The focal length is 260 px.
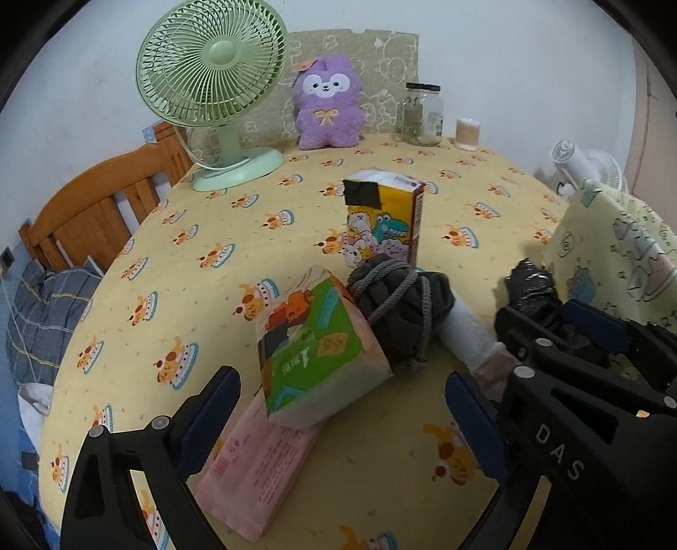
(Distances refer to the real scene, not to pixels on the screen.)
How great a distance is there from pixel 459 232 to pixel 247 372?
0.219 metres

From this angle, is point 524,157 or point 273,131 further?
point 524,157

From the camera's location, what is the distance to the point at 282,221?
0.260 meters

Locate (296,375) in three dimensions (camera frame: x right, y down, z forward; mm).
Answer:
(-19, 33, 103)

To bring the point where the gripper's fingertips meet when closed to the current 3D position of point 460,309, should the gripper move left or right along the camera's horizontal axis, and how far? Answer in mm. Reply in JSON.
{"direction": "right", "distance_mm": 71}

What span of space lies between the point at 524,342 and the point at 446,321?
0.054 m

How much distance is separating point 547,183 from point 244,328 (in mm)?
989

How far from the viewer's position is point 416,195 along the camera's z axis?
0.138 metres

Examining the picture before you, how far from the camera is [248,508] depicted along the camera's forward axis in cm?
8.4

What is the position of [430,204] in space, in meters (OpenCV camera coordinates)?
(0.102, -0.104, 0.272)

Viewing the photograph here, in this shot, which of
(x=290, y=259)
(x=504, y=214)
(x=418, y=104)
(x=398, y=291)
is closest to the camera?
(x=398, y=291)

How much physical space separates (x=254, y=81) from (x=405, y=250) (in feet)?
1.060

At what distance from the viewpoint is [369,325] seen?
12.7 centimetres

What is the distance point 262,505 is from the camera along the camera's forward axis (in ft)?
0.281

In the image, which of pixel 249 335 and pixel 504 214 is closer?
pixel 249 335

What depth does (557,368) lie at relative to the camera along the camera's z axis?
0.207 feet

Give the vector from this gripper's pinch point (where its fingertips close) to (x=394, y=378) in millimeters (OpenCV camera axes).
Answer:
(29, 11, 7)

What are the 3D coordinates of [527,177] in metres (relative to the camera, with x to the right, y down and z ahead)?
(0.349, -0.223, 0.361)

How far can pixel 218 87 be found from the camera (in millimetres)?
220

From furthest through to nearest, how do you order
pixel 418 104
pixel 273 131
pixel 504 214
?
pixel 273 131 > pixel 418 104 > pixel 504 214

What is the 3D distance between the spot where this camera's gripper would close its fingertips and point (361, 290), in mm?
40

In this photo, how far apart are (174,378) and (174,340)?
3.3cm

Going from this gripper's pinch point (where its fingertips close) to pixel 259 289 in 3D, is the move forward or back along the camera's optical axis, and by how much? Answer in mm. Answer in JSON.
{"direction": "forward", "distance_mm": 61}

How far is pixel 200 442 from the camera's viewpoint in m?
0.067

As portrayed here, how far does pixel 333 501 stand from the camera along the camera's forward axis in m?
0.093

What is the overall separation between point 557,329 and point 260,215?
0.294 metres

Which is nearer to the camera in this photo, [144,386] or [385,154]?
[144,386]
